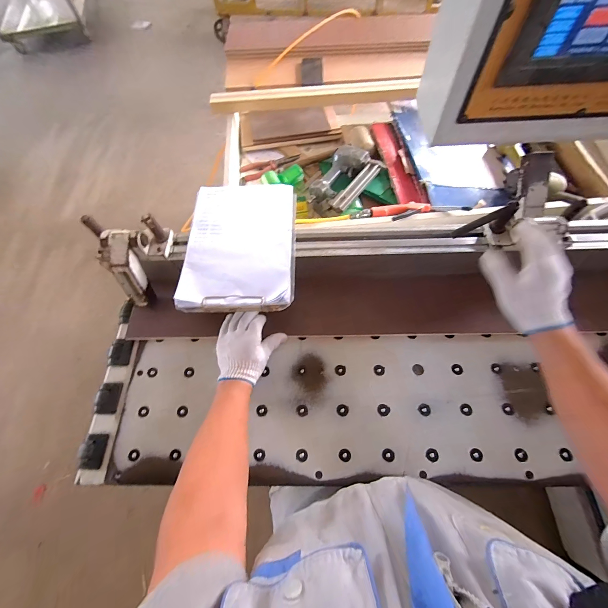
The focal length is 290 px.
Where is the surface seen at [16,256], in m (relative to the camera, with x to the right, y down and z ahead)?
(-1.881, -0.309, 1.928)

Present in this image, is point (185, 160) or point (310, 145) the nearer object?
point (310, 145)

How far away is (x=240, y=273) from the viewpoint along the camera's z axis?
56.5 cm

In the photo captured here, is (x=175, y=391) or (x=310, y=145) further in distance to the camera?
(x=310, y=145)

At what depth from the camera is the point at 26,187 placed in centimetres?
207.7

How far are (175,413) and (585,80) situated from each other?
817 mm

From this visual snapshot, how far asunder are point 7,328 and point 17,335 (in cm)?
8.3

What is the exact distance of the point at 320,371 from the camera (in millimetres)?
598

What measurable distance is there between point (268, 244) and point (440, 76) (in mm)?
374

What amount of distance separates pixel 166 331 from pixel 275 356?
0.246m

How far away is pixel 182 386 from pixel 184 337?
4.04 inches

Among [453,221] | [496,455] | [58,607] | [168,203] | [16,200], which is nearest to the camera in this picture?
[496,455]

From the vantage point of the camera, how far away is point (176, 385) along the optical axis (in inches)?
23.34

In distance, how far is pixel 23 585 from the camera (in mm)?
1246

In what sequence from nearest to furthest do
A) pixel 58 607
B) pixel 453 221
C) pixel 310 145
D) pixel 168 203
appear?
pixel 453 221, pixel 310 145, pixel 58 607, pixel 168 203

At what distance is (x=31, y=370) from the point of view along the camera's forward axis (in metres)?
1.619

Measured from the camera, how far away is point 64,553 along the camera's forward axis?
4.366ft

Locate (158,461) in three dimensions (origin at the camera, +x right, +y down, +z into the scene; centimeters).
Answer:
(-26.4, 28.6, 53.5)

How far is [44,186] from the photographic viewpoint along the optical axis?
2.111 meters

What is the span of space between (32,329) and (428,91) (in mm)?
2215

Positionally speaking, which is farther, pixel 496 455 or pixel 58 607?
pixel 58 607

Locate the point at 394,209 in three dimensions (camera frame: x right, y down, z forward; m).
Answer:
(0.232, -0.241, 0.754)

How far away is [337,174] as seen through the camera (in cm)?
86.0
